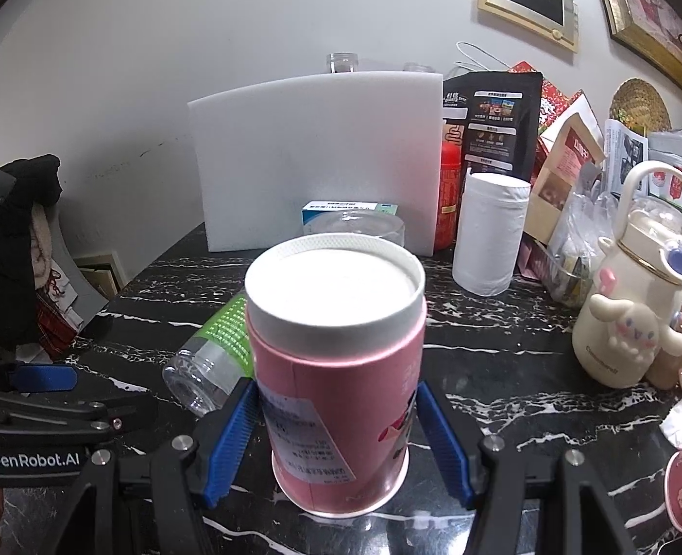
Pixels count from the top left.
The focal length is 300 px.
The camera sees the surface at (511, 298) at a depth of 12.4 inches.
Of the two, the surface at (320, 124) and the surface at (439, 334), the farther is the surface at (320, 124).
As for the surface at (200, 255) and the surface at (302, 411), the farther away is the surface at (200, 255).
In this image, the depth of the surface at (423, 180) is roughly 14.0 inches.
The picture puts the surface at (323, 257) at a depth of 4.3 inches.
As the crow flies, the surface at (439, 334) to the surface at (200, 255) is 15.1 inches.
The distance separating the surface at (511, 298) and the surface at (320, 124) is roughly 12.5 inches.
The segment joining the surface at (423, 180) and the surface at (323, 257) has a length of 11.6 inches.
